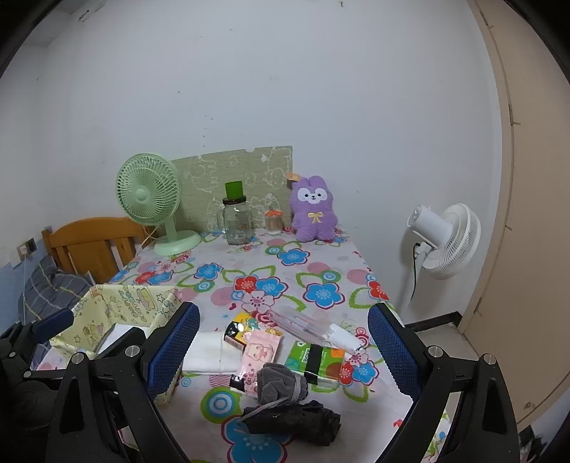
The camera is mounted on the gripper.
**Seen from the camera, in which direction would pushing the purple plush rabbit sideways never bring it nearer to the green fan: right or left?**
right

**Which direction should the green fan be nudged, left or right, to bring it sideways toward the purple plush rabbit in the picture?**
right

